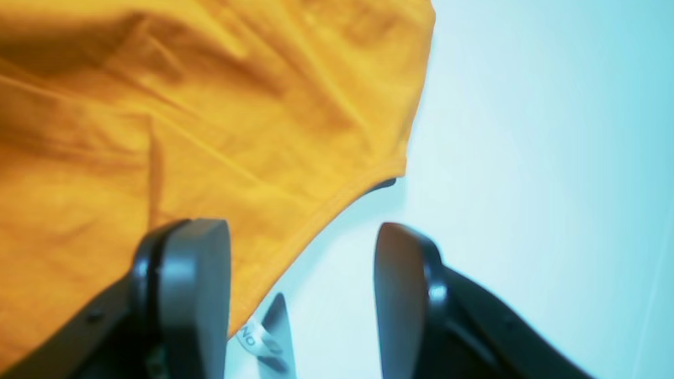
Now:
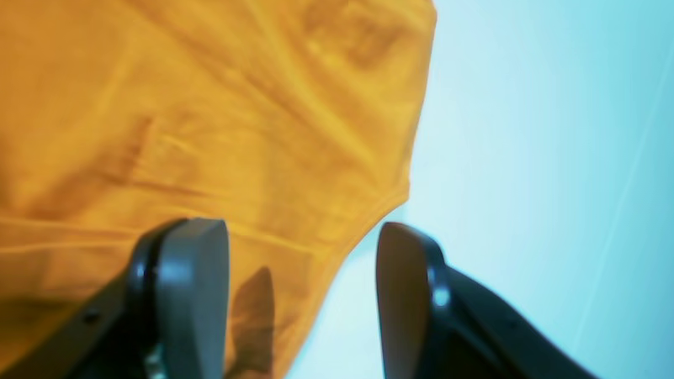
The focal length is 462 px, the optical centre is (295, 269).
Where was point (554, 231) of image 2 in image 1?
hidden
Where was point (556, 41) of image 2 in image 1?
[527, 182]
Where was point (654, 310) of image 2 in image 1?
out of view
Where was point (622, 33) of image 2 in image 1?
[606, 161]
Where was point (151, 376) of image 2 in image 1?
on the gripper
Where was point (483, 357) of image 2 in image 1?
on the gripper
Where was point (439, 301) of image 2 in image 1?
on the gripper
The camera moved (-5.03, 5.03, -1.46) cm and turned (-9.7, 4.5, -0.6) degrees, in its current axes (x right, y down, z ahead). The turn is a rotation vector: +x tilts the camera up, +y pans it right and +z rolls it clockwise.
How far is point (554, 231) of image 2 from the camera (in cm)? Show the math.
Same point in image 1: hidden, so can't triangulate
Depth by eye ≈ 35.2 cm
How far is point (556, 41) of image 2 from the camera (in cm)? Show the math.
Same point in image 1: (527, 182)
Lens distortion: small
With the camera's turn undone = (527, 182) rotated by (9.7, -4.5, 0.6) degrees = (494, 105)
Disparity in y = 105 - 41 = 64 px
Pixels from centre = 105 - 269 = -164 px
Depth = (focal length × move down - pixels from centre × move ahead) / disparity = (462 × 5.03 - (-164) × (-1.46)) / 64 = (2323.86 - 239.44) / 64 = 2084.42 / 64 = 32.6 cm
